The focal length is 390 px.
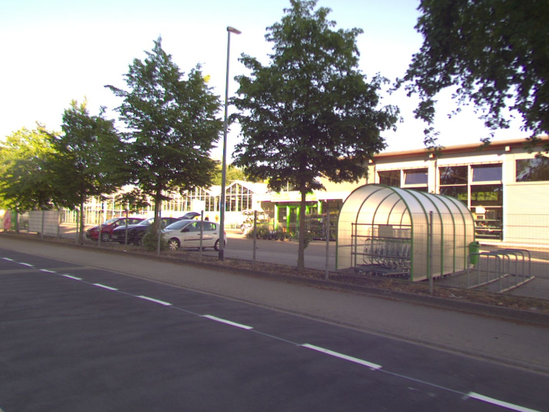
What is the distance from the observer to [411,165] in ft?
95.9

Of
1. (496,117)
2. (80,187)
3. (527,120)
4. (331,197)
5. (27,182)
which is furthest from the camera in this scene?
(331,197)

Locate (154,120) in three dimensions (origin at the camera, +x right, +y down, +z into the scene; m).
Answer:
(-4.27, -3.00, 14.35)

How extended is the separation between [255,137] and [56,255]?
10644 millimetres

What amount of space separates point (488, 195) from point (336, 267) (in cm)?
3711

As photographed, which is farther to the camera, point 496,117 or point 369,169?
point 369,169

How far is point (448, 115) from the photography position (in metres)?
7.71

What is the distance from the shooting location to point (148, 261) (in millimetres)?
13765

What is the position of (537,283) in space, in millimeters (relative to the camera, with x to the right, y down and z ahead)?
(7227, 2070, 10503)

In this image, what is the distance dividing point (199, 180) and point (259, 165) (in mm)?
4028

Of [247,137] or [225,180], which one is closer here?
[247,137]

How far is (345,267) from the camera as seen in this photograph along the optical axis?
1309 centimetres

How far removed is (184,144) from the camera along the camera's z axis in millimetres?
14736

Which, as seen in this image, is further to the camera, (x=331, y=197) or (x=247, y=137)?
(x=331, y=197)

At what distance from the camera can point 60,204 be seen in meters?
25.3

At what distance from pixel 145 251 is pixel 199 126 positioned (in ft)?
17.1

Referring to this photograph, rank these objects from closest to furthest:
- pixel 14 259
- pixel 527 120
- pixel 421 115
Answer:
pixel 421 115 < pixel 527 120 < pixel 14 259

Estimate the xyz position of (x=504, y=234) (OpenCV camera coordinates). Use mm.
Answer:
(3977, 481, 6646)

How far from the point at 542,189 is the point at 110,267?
80.0 feet

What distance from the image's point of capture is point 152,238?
1565 centimetres

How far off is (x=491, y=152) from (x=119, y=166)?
2299 cm

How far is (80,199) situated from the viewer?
21109 mm

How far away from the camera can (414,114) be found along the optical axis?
7406mm
